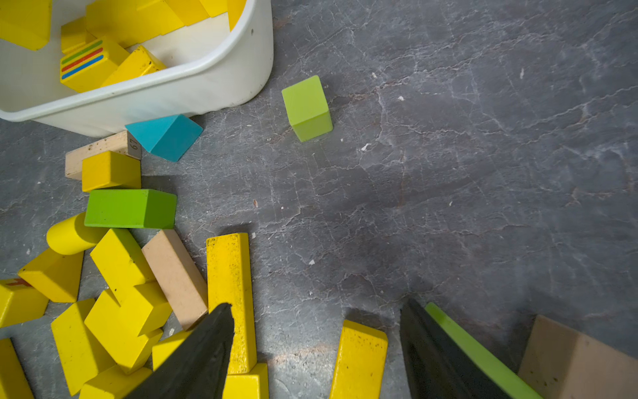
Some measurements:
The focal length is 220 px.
Query: Rotate this picture by 180°. Which side is the striped block located at (89, 65) on relative to the green cube located at (304, 97), left or right?
Result: right
Query: If the photo were rotated 90 degrees clockwise, which would be further right: the small bright yellow wooden block located at (360, 366) or the green cube located at (304, 97)?
Result: the green cube
Query: Considering only the striped block located at (89, 65) and the small bright yellow wooden block located at (360, 366), is the small bright yellow wooden block located at (360, 366) in the background or the foreground?
Result: the foreground
Query: With a barrier placed midway between the striped block located at (89, 65) and the green cube located at (304, 97), which side of it in the image, right or left, would the arm reach to grab the striped block located at (89, 65)?
Result: left
Query: Discarding the one that sits higher in the picture, which of the striped block located at (89, 65) or the small bright yellow wooden block located at (360, 366) is kept?
Result: the small bright yellow wooden block
